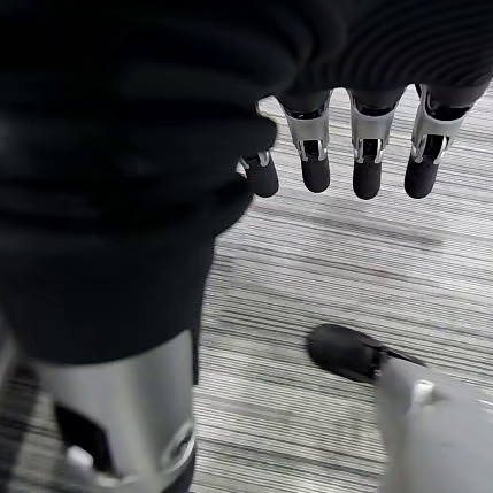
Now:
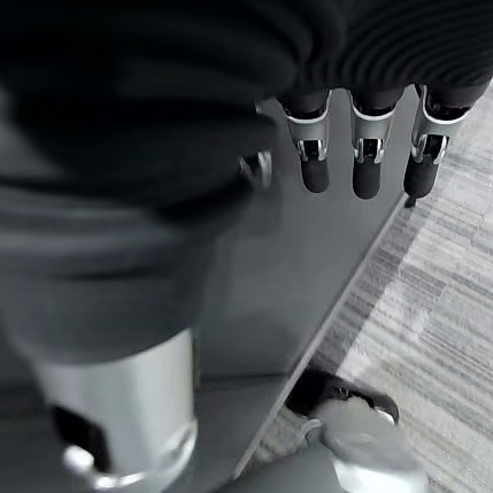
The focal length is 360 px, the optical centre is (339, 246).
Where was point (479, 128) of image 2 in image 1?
hidden
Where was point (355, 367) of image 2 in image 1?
hidden
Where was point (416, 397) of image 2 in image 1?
[227, 380]
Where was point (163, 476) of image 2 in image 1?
on the gripper
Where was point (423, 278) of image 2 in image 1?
hidden
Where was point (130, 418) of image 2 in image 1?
on the gripper
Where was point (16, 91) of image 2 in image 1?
on the gripper
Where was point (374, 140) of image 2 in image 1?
on the gripper
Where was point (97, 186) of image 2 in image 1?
on the gripper
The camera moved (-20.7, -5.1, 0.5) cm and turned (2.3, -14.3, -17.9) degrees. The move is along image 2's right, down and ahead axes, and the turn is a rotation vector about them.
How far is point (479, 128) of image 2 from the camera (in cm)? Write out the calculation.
Match in image 1: hidden, so can't triangulate
Depth by eye: about 70.0 cm
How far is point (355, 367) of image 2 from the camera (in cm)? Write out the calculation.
Match in image 1: hidden, so can't triangulate
Depth by eye: about 59.0 cm
